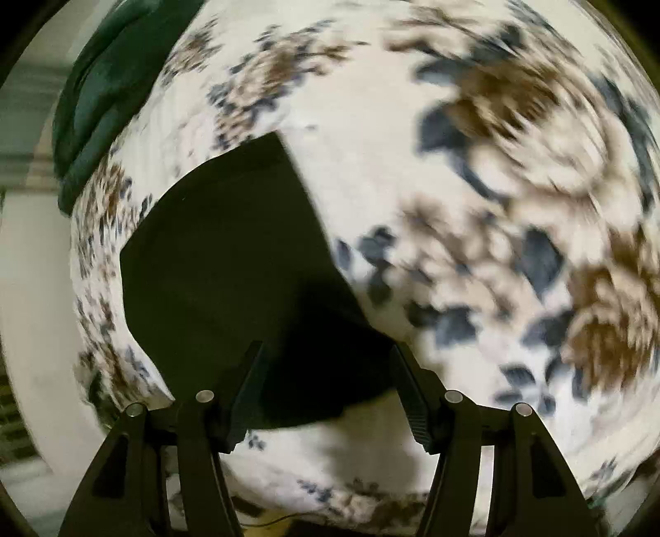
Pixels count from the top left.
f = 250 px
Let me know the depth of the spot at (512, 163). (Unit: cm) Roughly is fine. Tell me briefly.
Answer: 8 cm, roughly.
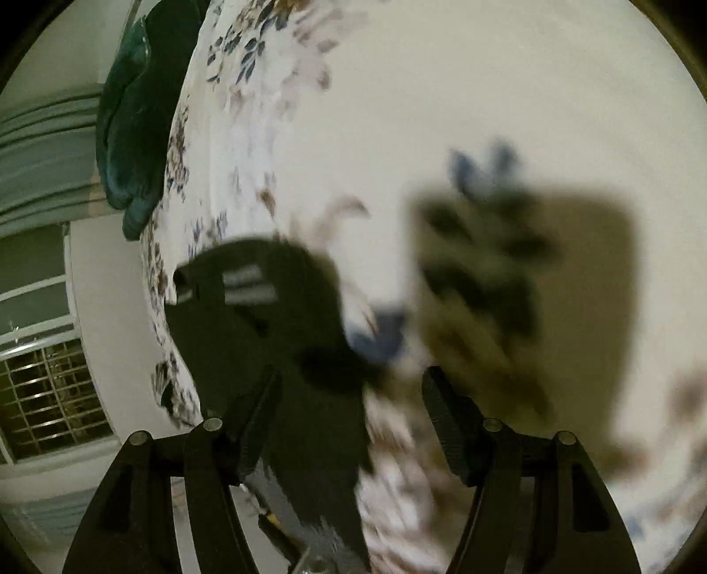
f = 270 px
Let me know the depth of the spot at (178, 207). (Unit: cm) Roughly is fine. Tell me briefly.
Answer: 36 cm, roughly.
